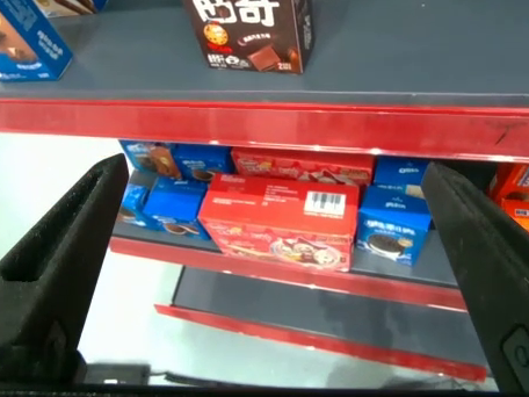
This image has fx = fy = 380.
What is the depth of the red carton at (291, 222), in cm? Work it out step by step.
Physical size ≈ 23.9 cm
Edges: (200, 213), (355, 229)
Size in pixels = sqrt((355 - 200)^2 + (229 - 213)^2) = 156 px
Distance = focal length * physical size / size in pixels = 380 * 23.9 / 156 = 58.2 cm
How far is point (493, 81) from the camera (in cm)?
26.9
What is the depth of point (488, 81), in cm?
27.0
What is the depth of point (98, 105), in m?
0.370
